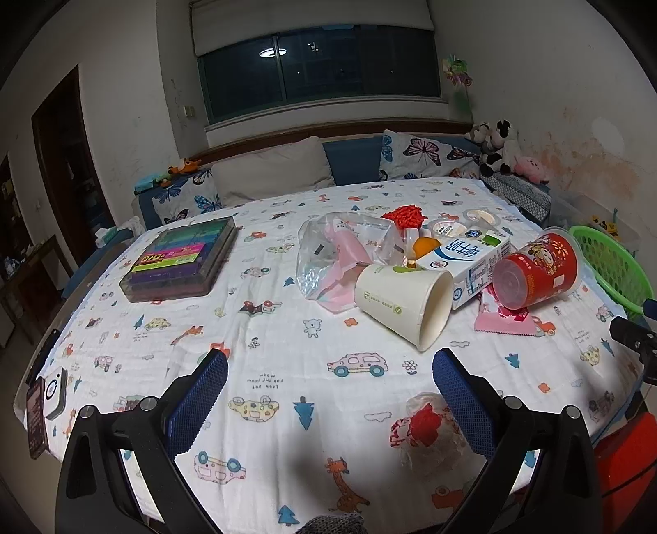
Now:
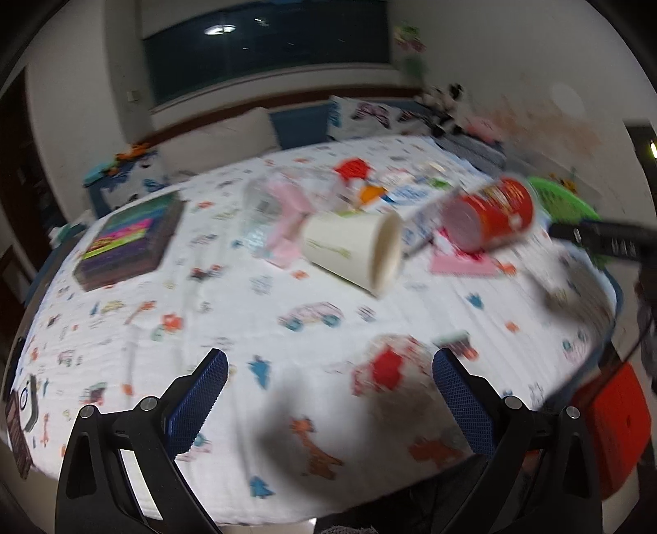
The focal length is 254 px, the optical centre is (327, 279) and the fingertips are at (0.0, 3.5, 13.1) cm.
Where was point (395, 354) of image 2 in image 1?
[433, 414]
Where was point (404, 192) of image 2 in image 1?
[456, 246]
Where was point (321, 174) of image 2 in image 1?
[377, 222]
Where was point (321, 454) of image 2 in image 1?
[351, 493]
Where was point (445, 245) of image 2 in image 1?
[491, 303]
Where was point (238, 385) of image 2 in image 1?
[279, 421]
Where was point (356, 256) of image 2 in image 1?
[407, 313]
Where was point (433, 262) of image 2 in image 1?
[478, 319]
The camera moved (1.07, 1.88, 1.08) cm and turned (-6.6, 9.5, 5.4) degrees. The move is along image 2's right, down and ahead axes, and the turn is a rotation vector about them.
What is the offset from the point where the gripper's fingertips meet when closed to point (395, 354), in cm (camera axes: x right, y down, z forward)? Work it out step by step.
Same point in image 1: (433, 414)
Lens distortion: too large to triangulate
Depth by eye ~ 14.5 cm
Right of the camera ~ 4.1 cm
Down from the camera ~ 4.6 cm
Offset = (right, down, depth) - fingertips = (4.1, 4.6, 14.5) - (0.0, 3.5, 13.1) = (4.1, 1.1, 1.4) cm
Between the fingers? maybe
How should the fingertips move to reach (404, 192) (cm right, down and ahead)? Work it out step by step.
Same point in image 1: (456, 246)
Lens distortion: too large to triangulate
Depth by eye ~ 26.8 cm
Right of the camera ~ 8.8 cm
Down from the camera ~ -9.9 cm
Offset = (right, down, depth) - fingertips = (8.8, -9.9, 26.8) - (0.0, 3.5, 13.1) = (8.8, -13.4, 13.7) cm
Between the fingers? no
